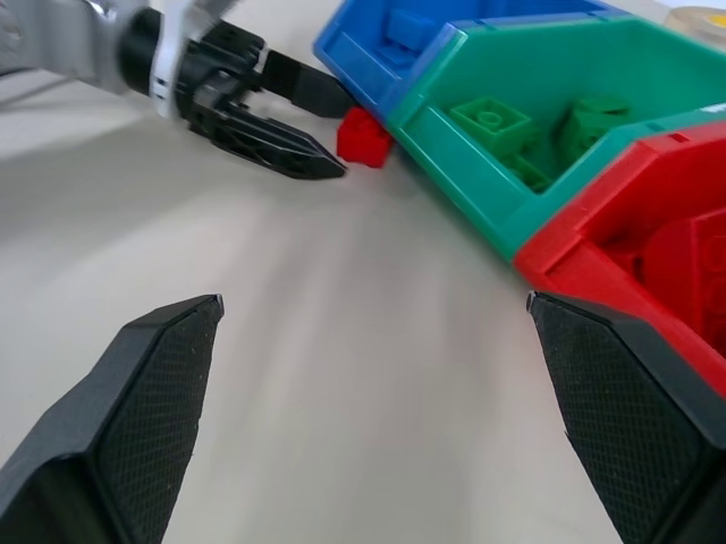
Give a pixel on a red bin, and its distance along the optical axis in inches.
(x=613, y=238), 7.3 inches
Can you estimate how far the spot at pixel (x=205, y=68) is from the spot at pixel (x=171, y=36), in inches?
roughly 0.9 inches
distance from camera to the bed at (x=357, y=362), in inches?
not in view
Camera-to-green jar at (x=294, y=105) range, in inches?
not visible
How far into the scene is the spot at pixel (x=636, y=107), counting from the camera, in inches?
roughly 11.2 inches
